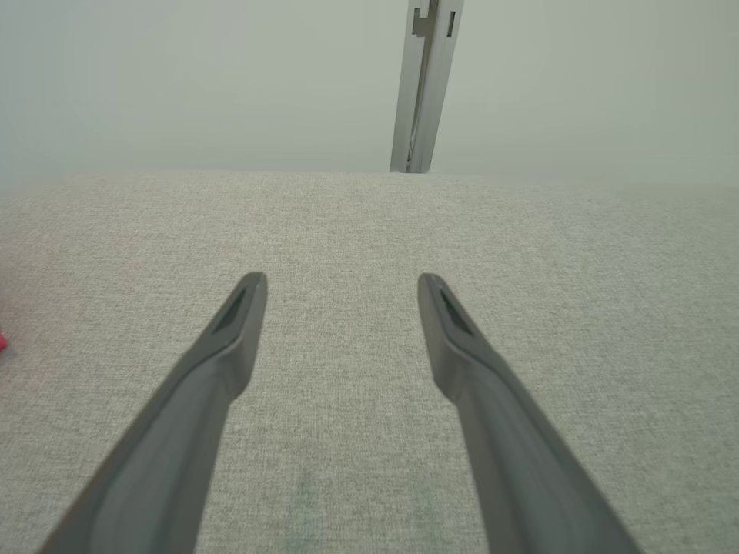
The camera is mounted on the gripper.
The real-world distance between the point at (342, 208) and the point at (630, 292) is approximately 8.7 inches.
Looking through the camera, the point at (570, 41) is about 23.5 inches away.
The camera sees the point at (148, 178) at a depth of 14.4 inches.
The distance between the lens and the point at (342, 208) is 12.8 inches.
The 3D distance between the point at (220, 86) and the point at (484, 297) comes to 21.6 inches.
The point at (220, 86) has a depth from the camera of 22.4 inches.
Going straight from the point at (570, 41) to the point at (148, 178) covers 25.8 inches.
